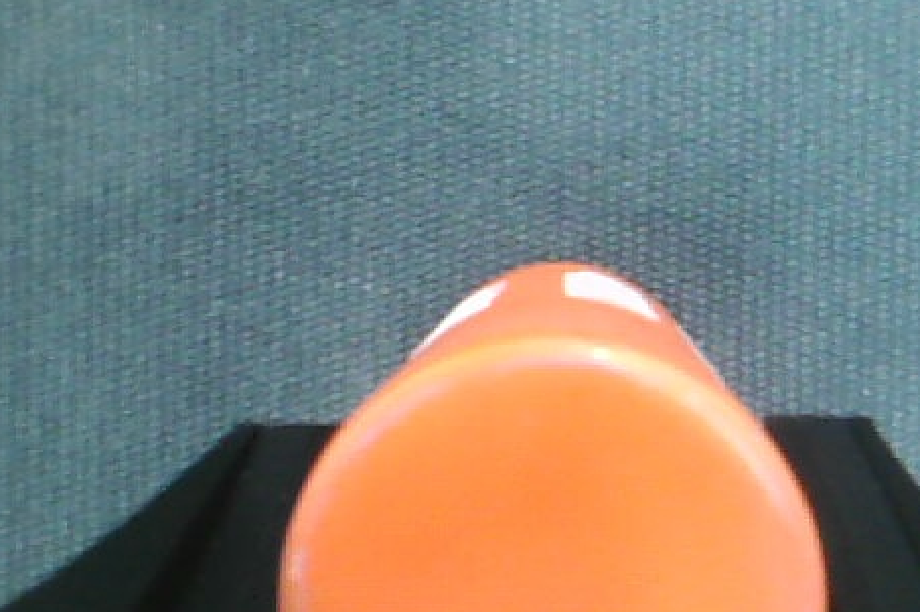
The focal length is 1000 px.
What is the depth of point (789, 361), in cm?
15.9
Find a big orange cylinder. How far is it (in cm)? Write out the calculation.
Pixel: (550, 536)
Endpoints: (300, 498), (803, 498)
Size in the image = 803 - 300 = 503 px
Physical size ≈ 3.9 cm
Depth = focal length × physical size / size in the image = 1000 × 3.9 / 503 = 7.8 cm
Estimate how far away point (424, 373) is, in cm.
8.1
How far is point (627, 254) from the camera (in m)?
0.16
